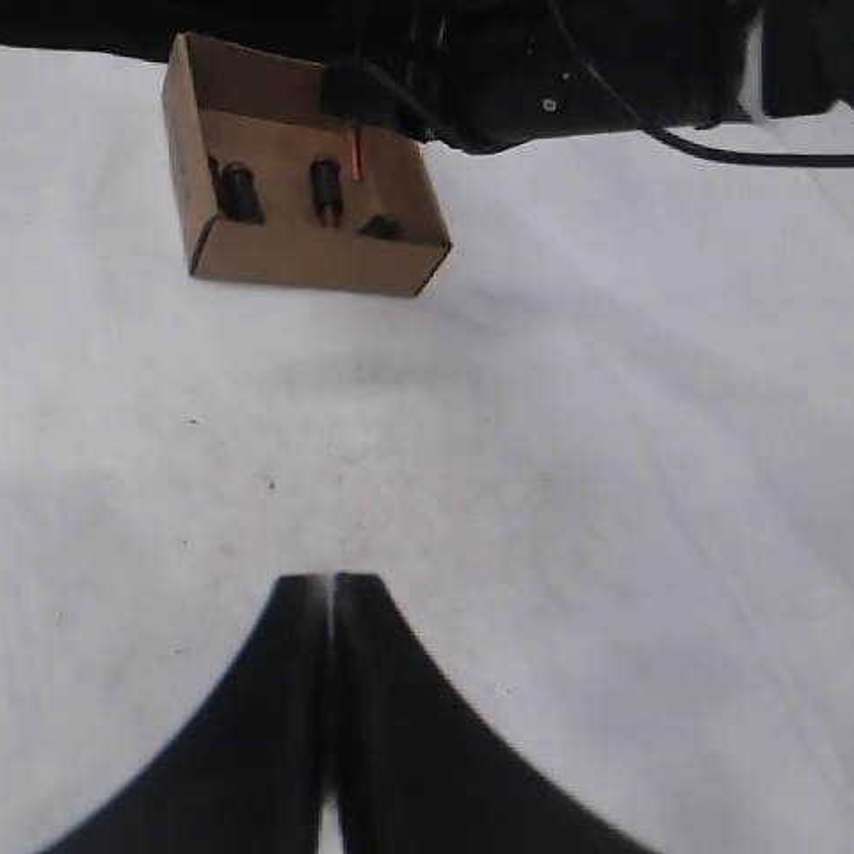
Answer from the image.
1. Grasp planning: width of the cardboard box at (298,177)? Use mm. Digits only.
160
2. what's the real distance the cardboard box at (298,177) to the white cloth at (607,497)
Use mm. Digits only.
284
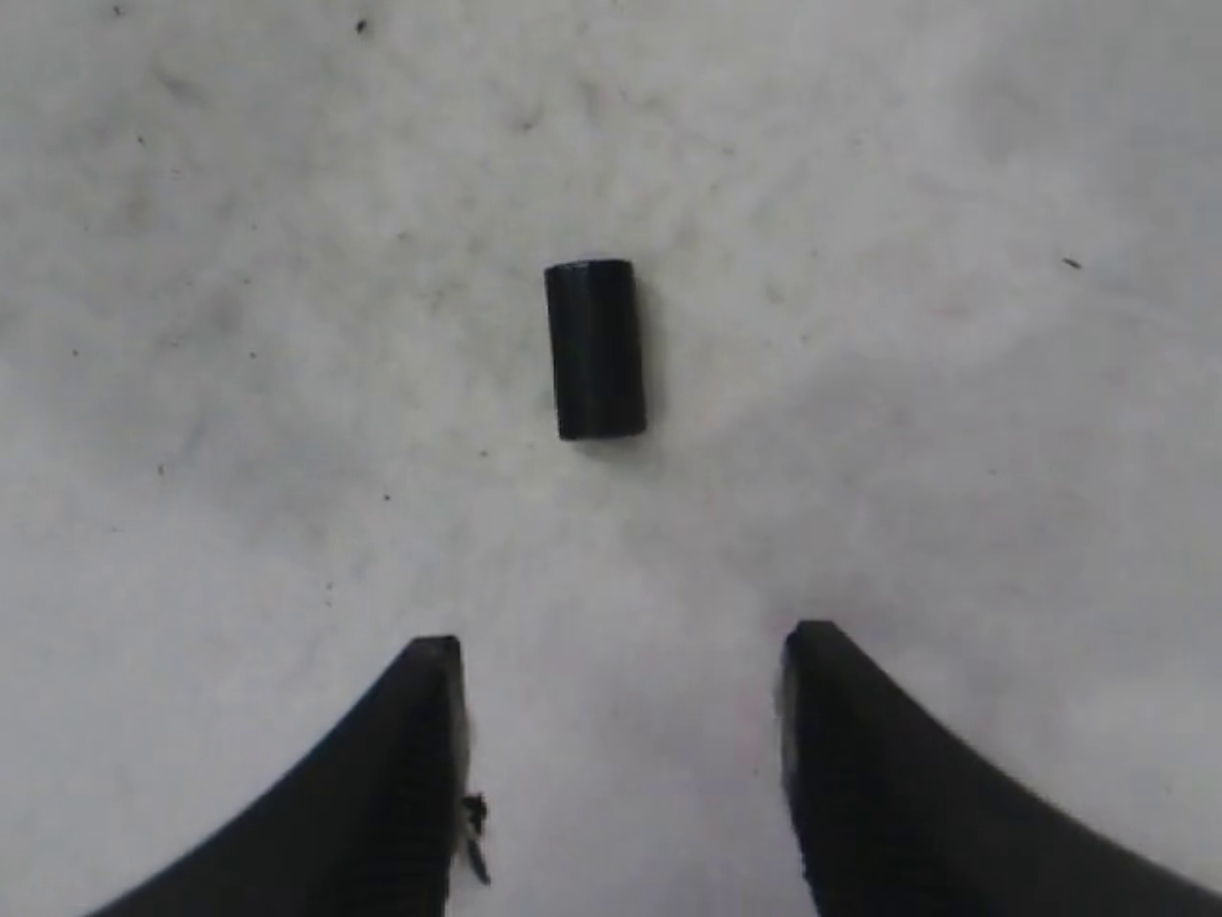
3. Grasp planning: width of the black sleeve at (596,348)? Use mm. Digits only.
18
4. what's the real distance the black sleeve at (596,348) to the white cloth at (955,289)
Use mm. Digits only.
75
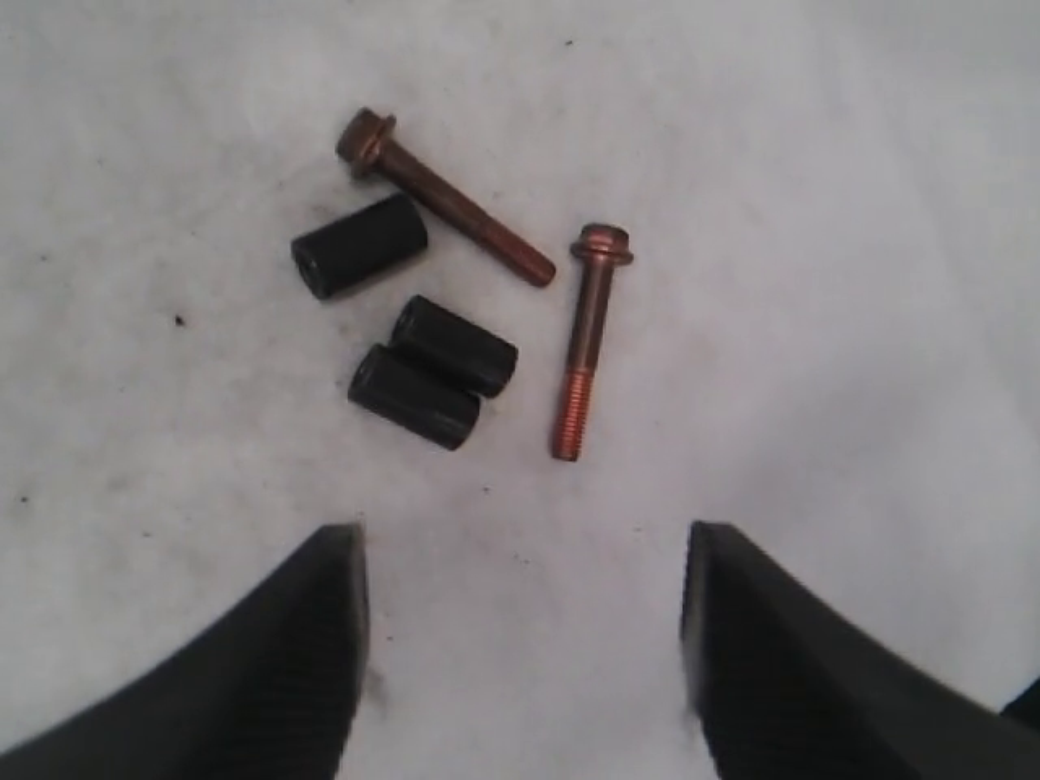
5. Grasp planning: width of the black sleeves at (454,345)? Use mm. Digits only.
16
